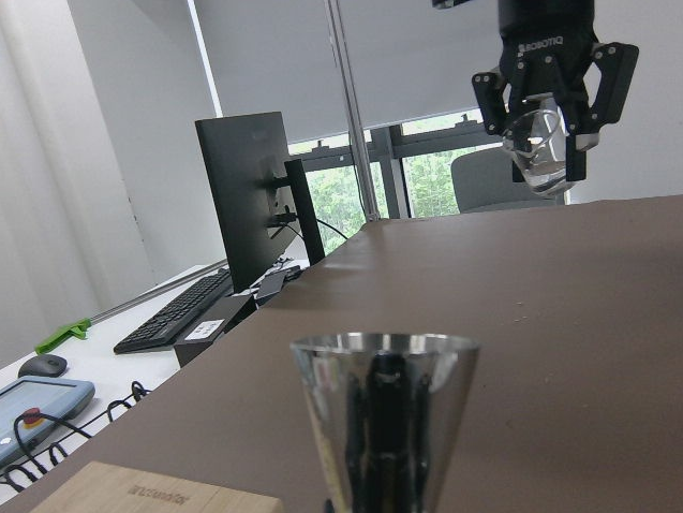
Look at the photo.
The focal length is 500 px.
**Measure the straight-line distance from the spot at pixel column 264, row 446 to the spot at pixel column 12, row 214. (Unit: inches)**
approximately 93.6 inches

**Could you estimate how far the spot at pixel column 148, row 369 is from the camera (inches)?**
approximately 38.9 inches

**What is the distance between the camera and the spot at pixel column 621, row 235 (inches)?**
approximately 36.2 inches

